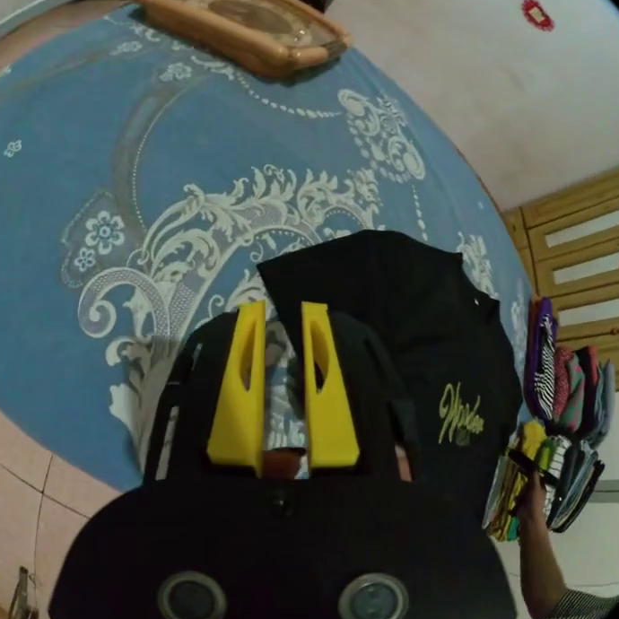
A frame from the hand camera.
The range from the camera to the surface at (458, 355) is 46 cm.
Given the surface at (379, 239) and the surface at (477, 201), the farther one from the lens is the surface at (477, 201).
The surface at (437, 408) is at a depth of 40 cm.
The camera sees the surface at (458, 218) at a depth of 57 cm.
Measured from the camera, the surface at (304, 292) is 29 cm away.
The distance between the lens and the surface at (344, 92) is 44 cm.
